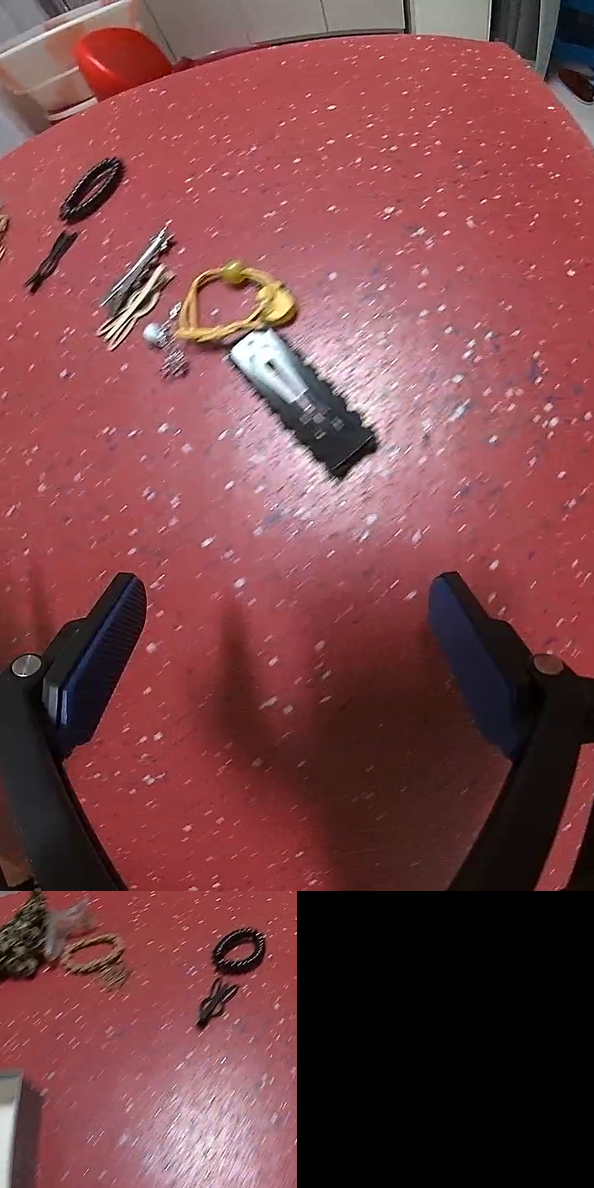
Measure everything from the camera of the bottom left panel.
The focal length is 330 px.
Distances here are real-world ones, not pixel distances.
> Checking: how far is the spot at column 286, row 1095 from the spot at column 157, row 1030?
0.106 m
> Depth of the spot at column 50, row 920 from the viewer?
0.316 m
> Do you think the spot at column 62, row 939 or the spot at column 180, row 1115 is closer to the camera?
the spot at column 180, row 1115
